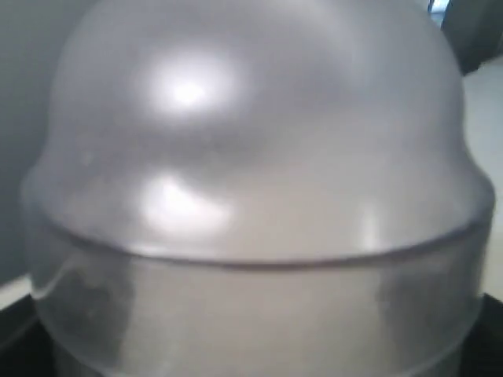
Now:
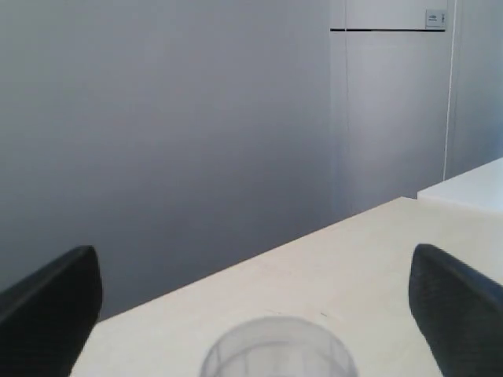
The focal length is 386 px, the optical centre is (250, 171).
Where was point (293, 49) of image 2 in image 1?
out of view
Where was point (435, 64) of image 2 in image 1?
out of view
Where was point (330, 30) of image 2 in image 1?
out of view
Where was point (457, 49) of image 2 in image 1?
out of view
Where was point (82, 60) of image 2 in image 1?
out of view
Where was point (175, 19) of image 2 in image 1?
out of view
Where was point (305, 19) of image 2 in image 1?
out of view
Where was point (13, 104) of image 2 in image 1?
out of view
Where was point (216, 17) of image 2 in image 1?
out of view
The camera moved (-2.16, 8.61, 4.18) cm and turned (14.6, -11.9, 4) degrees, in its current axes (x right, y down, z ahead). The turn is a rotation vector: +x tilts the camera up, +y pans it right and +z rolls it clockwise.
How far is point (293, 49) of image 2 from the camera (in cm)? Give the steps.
In image 1: out of view, so can't triangulate
Depth by eye ≈ 102.7 cm
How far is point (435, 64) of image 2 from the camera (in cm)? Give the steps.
In image 1: out of view, so can't triangulate
Depth by eye ≈ 150.5 cm
